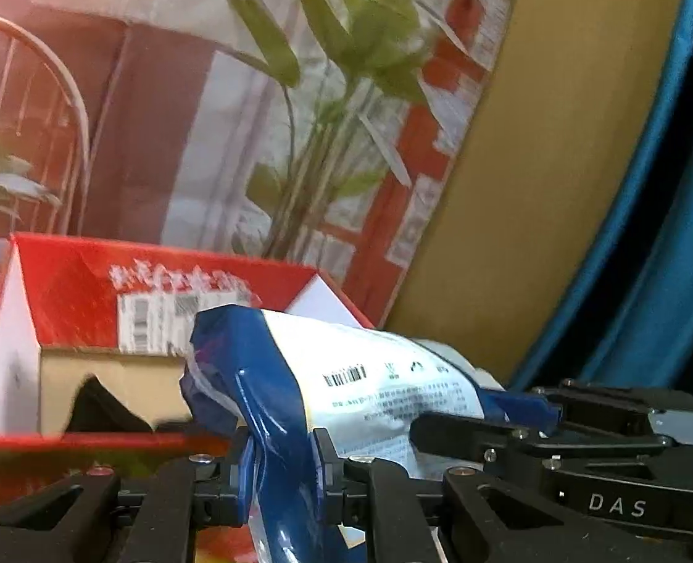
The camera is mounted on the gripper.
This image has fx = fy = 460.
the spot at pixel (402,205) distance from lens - 0.704m
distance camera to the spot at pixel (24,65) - 0.373m
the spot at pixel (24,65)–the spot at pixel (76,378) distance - 0.350m
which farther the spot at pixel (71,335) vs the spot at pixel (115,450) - the spot at pixel (71,335)
